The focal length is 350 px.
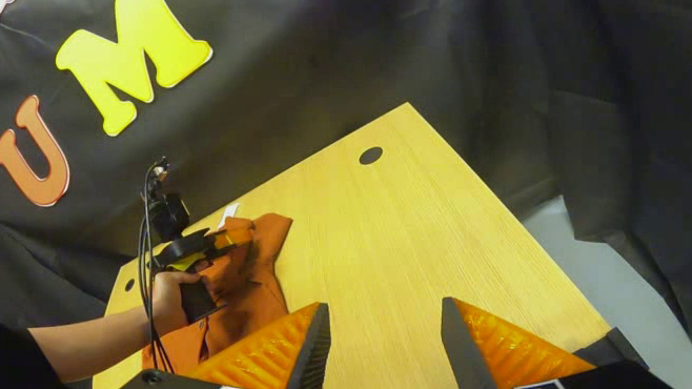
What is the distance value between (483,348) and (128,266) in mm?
1176

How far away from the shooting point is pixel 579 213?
0.933m

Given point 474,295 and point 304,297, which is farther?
point 304,297

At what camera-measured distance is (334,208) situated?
0.658m

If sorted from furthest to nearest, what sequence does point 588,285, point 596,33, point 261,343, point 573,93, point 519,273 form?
point 588,285 > point 573,93 > point 596,33 > point 519,273 > point 261,343

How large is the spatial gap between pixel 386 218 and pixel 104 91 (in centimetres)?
75.7

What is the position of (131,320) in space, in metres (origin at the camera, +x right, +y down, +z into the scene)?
(-0.293, 0.198, 0.362)

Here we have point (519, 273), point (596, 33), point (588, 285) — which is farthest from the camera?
point (588, 285)

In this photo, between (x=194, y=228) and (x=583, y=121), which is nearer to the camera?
(x=583, y=121)

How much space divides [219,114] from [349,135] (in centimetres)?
33.1

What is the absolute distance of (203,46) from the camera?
649 mm

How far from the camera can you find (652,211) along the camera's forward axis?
0.635 m

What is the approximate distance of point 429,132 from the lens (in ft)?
2.261

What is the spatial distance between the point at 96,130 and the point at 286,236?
1.994 ft

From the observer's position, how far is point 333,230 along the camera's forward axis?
2.007 feet

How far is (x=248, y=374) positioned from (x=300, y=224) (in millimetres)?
586

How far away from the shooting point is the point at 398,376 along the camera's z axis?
34.9 centimetres

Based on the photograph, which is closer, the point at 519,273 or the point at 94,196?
the point at 519,273

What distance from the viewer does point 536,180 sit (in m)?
0.973

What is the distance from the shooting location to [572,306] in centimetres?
29.6

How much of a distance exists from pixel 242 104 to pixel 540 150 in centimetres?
86.8

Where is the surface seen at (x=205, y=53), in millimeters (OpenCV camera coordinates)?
(-327, -350, 658)

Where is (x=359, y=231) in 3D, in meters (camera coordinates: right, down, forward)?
(0.022, 0.073, 0.578)
